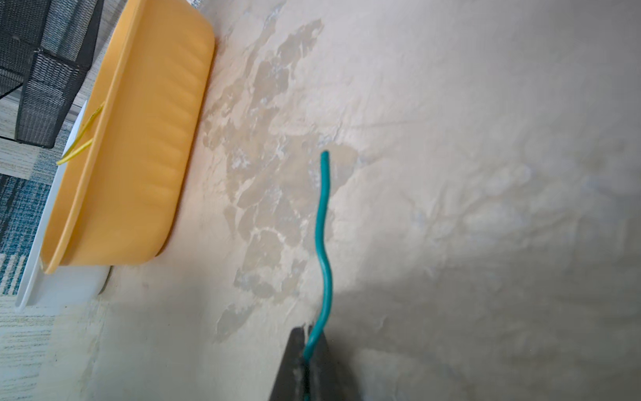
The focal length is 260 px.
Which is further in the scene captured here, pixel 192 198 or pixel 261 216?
pixel 192 198

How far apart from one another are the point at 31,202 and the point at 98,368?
492 millimetres

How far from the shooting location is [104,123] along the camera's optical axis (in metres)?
0.16

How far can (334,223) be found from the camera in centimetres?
10.9

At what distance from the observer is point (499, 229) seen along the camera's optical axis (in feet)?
0.24

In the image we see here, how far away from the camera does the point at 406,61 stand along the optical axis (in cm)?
10.5

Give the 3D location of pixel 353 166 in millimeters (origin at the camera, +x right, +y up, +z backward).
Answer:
(13, 13, -109)

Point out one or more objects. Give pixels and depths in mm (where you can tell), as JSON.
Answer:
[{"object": "teal-green cable", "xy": [320, 224]}, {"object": "table", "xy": [463, 125], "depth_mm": 86}]

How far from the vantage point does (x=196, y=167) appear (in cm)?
20.9

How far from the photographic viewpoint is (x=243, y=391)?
119mm

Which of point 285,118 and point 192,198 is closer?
point 285,118

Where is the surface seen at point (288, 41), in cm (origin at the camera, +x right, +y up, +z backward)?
(-2.0, 9.3, -16.3)

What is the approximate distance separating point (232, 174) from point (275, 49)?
83 millimetres

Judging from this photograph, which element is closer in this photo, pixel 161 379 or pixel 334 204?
pixel 334 204

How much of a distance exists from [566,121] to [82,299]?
41.9 cm

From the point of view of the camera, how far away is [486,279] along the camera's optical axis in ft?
0.24

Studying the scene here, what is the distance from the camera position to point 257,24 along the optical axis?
7.80 inches

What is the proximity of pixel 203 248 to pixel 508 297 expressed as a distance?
0.527ft
